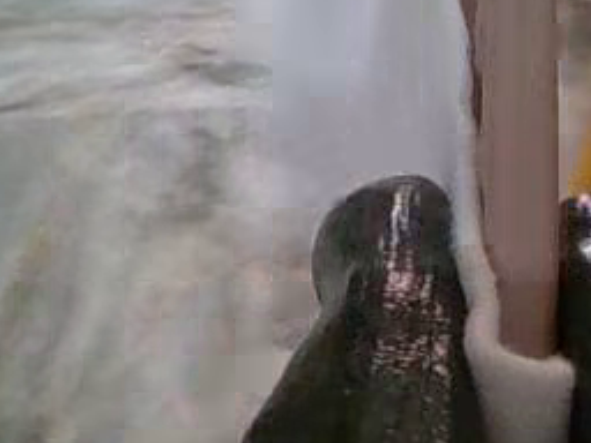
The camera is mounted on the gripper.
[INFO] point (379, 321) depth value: 0.07 m
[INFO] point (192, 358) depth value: 1.03 m
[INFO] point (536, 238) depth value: 0.07 m
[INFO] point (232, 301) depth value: 1.08 m
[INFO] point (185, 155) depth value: 1.29 m
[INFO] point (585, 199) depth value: 0.08 m
